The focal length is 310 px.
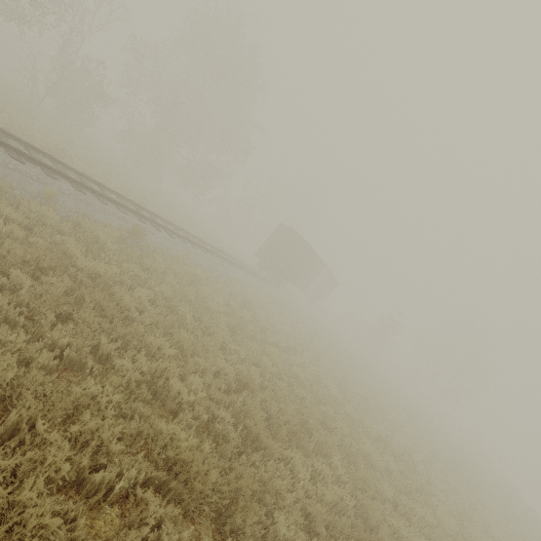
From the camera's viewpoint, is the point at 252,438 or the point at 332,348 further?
the point at 332,348

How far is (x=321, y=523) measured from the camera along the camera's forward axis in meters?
5.29

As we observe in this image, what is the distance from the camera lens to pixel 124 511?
358 centimetres

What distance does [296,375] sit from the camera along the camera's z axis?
10.9 meters

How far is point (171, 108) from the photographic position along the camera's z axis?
2892 centimetres

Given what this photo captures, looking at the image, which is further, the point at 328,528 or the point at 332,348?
the point at 332,348

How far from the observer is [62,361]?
460 cm

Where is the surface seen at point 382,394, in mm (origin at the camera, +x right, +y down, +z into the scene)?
(7931, 8806, 22468)

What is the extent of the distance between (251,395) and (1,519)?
538 centimetres

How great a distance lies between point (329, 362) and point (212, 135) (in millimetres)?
31328

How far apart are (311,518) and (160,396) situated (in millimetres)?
3515

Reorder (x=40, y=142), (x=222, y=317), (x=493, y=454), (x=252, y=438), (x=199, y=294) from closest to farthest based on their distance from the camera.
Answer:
1. (x=252, y=438)
2. (x=222, y=317)
3. (x=199, y=294)
4. (x=40, y=142)
5. (x=493, y=454)

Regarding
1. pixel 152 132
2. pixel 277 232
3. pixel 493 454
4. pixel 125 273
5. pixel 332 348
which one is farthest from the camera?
pixel 493 454

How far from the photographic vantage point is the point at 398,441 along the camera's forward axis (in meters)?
14.4

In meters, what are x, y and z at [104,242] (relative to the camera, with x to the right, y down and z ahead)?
(-4.82, -0.82, 8.88)

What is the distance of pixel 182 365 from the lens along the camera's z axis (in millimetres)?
6568

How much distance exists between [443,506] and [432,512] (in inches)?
45.6

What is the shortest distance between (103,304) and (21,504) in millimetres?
3869

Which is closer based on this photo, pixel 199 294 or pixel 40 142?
pixel 199 294
